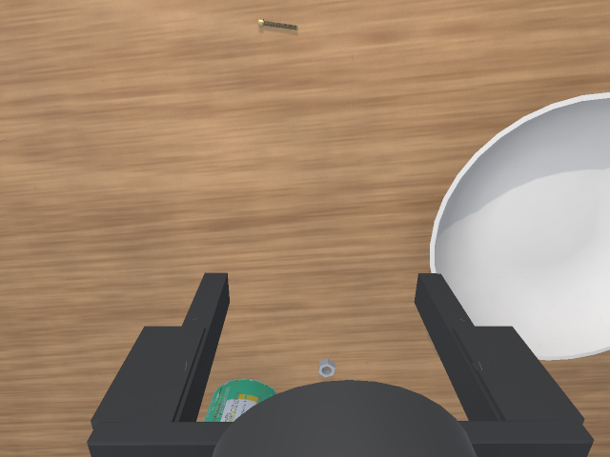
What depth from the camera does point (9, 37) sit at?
0.26 m

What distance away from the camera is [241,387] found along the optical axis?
33.2 cm

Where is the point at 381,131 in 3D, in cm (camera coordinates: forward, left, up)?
(26.5, -5.1, 6.5)

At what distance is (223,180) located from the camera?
28.2 centimetres

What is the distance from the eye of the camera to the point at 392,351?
329mm

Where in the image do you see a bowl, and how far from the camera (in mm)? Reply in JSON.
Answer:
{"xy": [535, 230], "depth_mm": 280}

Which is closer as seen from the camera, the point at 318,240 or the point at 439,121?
the point at 439,121

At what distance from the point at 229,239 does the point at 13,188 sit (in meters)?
0.16

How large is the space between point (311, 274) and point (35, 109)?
8.89 inches

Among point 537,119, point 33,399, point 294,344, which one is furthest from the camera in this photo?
point 33,399

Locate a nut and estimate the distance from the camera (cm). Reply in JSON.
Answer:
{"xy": [324, 370], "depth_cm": 33.6}

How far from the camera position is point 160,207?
0.29 m

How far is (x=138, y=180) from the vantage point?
0.937 feet

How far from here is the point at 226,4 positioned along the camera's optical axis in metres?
0.24

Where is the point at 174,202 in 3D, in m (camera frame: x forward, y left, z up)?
(0.290, 0.096, 0.019)

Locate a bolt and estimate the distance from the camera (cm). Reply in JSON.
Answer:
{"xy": [276, 25], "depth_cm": 24.1}

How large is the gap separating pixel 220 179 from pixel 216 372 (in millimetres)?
175

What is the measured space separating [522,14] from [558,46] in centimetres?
3.0

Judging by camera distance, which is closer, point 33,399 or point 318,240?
point 318,240

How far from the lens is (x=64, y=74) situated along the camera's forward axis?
26.1 cm
